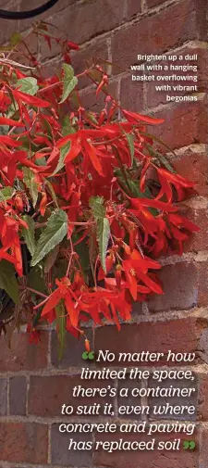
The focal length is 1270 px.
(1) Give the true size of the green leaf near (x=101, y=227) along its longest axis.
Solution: Best guess, 0.3 feet.
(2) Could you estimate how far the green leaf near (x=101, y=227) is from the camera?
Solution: Roughly 5.4 feet from the viewpoint.
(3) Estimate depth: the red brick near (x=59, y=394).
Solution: Close to 7.0 feet.
